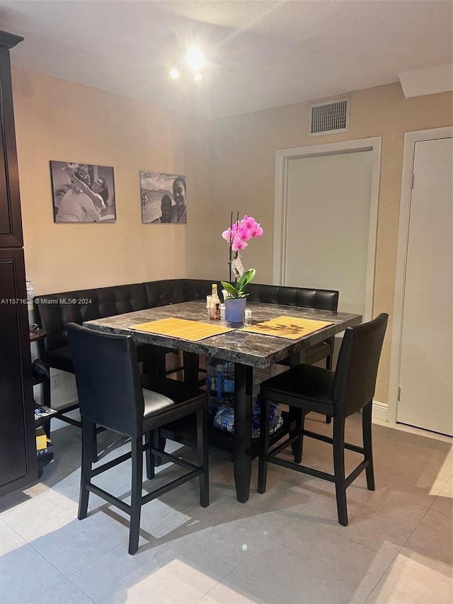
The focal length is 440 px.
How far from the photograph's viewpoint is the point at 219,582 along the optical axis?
5.91 feet

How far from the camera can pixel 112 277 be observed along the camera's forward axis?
3629mm

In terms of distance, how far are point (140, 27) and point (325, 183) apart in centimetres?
191

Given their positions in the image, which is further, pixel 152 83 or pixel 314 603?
pixel 152 83

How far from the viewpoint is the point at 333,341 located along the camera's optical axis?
3.50 meters

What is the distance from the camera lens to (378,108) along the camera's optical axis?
10.5ft

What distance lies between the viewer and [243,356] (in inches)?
75.0

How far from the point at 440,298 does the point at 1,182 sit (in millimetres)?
2784

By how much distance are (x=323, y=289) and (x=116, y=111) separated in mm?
2218

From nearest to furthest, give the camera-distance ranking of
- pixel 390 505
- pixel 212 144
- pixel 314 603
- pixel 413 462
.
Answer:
pixel 314 603 → pixel 390 505 → pixel 413 462 → pixel 212 144

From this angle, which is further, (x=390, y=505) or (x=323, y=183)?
(x=323, y=183)

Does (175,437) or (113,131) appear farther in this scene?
(113,131)

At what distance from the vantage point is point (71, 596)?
1.74 meters

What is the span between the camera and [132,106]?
3590 mm

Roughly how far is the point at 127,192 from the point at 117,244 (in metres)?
0.44

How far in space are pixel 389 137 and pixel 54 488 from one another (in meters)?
3.17

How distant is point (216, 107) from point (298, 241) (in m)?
1.36

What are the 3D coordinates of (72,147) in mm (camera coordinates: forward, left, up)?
(3230, 1131, 1134)

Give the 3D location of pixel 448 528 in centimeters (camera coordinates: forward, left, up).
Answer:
(213, -107, -110)

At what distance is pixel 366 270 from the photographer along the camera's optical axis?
11.3 feet

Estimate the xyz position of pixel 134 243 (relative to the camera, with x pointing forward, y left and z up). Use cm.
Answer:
(377, 79, 50)

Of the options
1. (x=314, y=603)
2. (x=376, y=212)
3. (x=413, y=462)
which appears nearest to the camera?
(x=314, y=603)

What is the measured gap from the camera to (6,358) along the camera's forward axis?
7.32 ft
